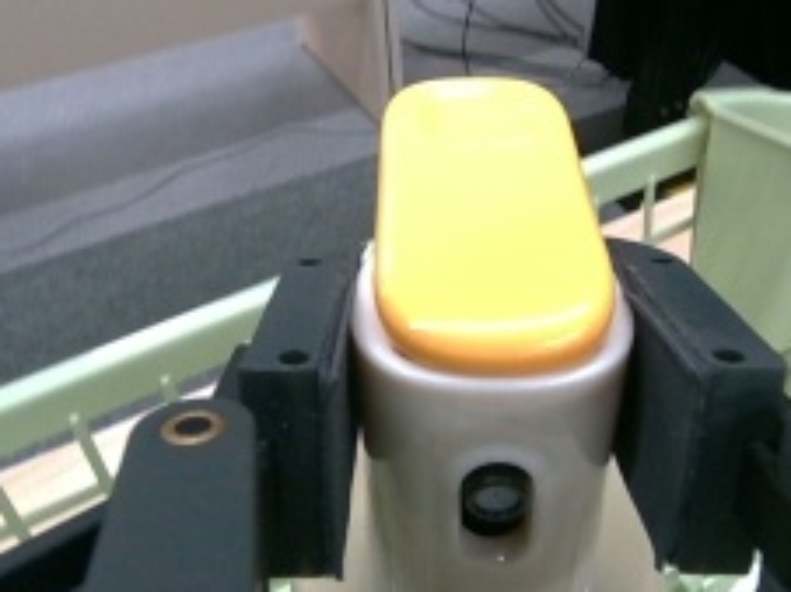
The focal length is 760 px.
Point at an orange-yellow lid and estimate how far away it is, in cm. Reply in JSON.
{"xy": [488, 225], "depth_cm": 8.8}
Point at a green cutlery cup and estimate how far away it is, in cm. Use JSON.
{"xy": [789, 222], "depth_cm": 28.9}
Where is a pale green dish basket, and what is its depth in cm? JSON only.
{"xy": [29, 411], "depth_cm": 23.3}
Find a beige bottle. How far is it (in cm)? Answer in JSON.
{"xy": [484, 499], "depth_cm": 8.6}
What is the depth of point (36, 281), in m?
1.477
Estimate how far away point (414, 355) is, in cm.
7.9
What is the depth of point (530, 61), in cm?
202.3
